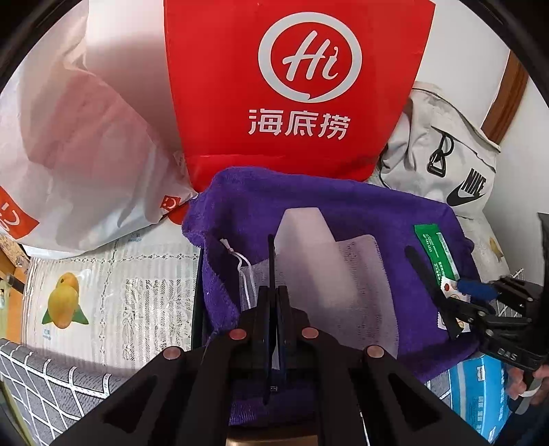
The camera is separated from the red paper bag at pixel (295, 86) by 14.0 cm.
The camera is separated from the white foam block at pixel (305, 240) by 14.1 cm.
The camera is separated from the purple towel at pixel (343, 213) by 23.1 cm.
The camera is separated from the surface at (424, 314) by 17.4 cm.
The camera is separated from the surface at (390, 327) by 9.6 cm.
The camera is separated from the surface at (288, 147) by 19.5 cm.
